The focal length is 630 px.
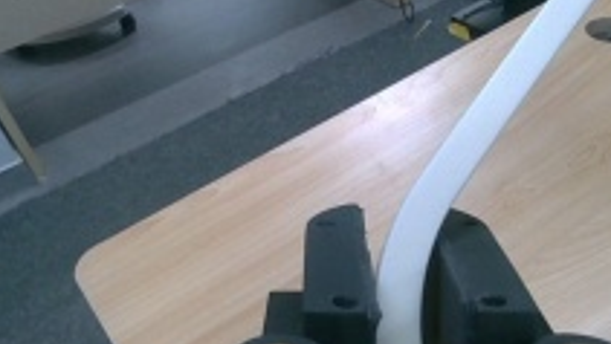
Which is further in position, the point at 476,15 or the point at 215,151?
the point at 476,15

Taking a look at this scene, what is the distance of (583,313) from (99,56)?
1.809 metres

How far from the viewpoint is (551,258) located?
1.396 feet

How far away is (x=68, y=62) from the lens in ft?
6.430

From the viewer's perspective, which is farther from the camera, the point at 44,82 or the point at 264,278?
the point at 44,82

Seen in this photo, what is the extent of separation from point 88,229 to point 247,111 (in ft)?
1.641

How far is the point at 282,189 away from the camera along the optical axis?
518mm

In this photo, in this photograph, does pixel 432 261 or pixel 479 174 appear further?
pixel 479 174

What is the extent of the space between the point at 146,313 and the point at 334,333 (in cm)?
39.0

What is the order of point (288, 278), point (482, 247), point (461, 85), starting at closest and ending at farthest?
point (482, 247) → point (288, 278) → point (461, 85)

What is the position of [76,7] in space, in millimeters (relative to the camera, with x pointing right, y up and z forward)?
(-505, 363, 1439)

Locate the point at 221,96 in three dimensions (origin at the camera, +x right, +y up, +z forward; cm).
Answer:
(-22.2, 19.8, 170.8)

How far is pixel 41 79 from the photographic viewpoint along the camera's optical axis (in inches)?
74.94

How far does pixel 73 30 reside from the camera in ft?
6.574

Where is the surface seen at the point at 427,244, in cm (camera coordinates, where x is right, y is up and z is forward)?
(1.8, -1.1, 9.1)

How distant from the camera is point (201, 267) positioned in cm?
46.5

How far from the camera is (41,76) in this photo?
75.32 inches

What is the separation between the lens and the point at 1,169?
1.493 meters

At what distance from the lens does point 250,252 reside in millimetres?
470

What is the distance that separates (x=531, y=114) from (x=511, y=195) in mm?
105

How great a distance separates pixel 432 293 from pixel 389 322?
10mm

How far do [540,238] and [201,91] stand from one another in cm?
139.7

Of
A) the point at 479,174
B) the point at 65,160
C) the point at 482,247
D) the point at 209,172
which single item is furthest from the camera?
the point at 65,160
